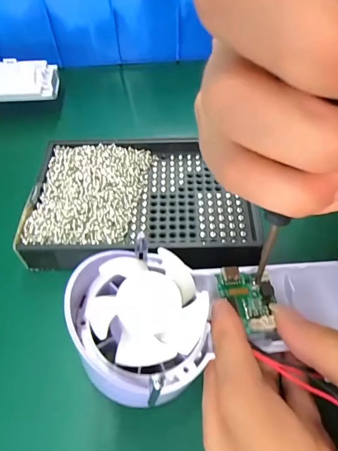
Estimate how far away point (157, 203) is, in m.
0.205
